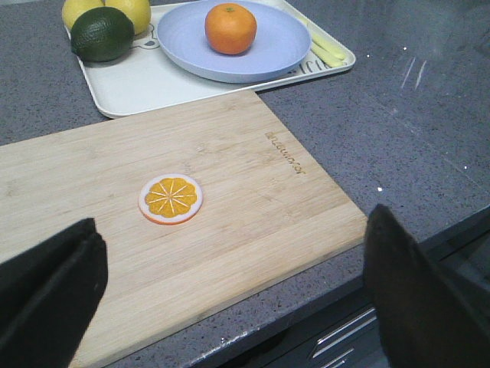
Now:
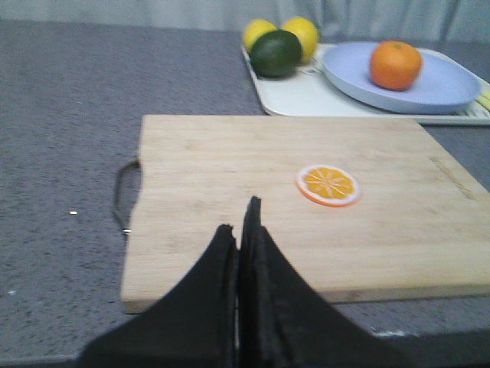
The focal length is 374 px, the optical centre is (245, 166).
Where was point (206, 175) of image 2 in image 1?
[36, 224]
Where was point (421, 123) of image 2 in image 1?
[261, 90]
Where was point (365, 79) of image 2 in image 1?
[205, 45]
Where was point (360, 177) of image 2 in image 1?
[202, 178]
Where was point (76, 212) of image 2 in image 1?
out of view
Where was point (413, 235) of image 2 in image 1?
[252, 232]
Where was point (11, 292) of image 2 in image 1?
out of view
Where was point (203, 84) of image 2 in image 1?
[23, 89]
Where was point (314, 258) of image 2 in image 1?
[160, 292]
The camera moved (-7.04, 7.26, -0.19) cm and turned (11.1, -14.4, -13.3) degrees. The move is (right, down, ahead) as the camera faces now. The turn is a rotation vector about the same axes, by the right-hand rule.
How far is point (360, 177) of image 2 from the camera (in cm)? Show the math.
In image 1: (202, 178)
Lens distortion: small
Corrected for the turn = (202, 178) rotated by (-11.1, 14.4, 13.3) degrees = (286, 252)
Shift in y = 252 - 177 = 75 px
Pixels from centre = 252 - 166 = 86 px
Depth = (focal length · move down - pixels from centre · move ahead) / shift = (374 · 7.26 - 86 · (-0.19)) / 75 = (2715.24 - (-16.34)) / 75 = 2731.58 / 75 = 36.4 cm
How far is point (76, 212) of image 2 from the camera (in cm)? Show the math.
In image 1: out of view, so can't triangulate
Depth by eye ≈ 30.9 cm
